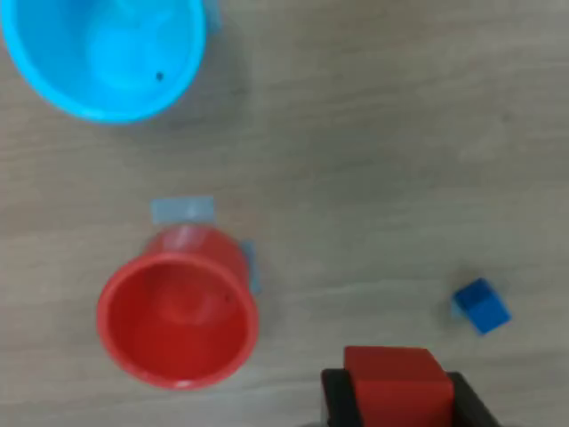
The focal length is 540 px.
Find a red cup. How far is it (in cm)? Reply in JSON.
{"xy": [179, 318], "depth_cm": 39.4}
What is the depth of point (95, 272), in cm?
39.4
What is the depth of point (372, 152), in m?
0.37
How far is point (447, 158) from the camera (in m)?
0.37
